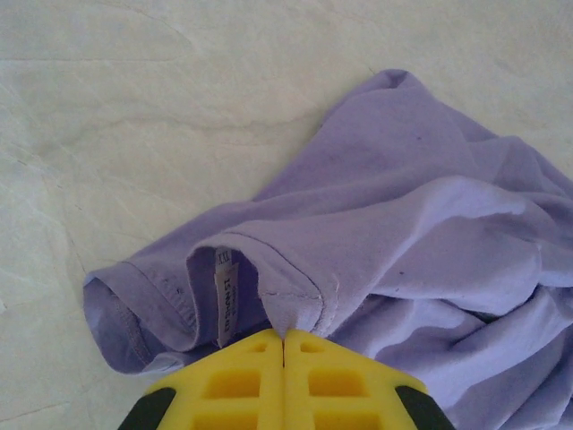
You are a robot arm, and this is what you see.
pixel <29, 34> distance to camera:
22 centimetres
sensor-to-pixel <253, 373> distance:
7 centimetres
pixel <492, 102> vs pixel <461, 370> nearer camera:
pixel <461, 370>
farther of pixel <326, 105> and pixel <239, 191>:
pixel <326, 105>
